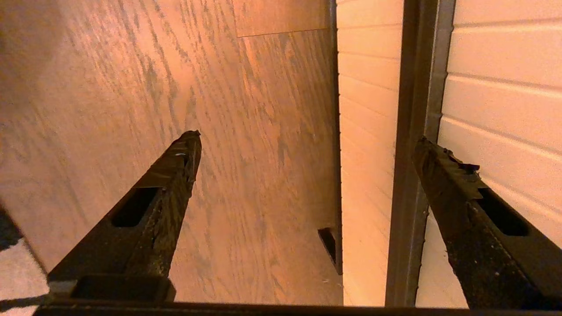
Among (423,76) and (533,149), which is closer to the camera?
(533,149)

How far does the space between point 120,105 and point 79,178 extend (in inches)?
4.80

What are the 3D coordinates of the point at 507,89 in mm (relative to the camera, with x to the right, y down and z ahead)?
(83, -26, 104)

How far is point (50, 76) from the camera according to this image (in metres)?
0.335

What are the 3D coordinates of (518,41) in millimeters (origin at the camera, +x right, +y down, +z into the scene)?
(82, -41, 97)

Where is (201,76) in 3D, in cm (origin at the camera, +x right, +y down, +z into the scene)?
(-10.7, -11.1, 37.1)

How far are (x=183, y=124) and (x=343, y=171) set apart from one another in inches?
8.85

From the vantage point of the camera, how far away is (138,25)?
334 millimetres

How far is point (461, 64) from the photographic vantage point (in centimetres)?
12.3

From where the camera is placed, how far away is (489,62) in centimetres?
10.9

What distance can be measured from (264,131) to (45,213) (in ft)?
1.079

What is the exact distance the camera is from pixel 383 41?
0.189 meters

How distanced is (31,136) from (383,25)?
42.4 centimetres

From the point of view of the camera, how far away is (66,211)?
40.0 cm

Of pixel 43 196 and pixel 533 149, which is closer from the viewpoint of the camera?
pixel 533 149

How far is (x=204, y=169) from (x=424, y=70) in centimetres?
34.4

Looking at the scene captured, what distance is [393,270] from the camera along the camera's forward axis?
20.6 centimetres

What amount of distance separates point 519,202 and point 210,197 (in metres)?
0.391

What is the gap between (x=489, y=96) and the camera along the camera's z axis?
0.112m

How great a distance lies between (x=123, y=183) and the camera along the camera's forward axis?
0.402 m

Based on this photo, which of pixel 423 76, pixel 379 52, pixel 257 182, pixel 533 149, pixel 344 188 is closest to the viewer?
pixel 533 149

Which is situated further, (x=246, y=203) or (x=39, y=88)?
(x=246, y=203)

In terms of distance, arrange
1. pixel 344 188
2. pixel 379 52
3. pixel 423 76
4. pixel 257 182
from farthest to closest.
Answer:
pixel 257 182, pixel 344 188, pixel 379 52, pixel 423 76
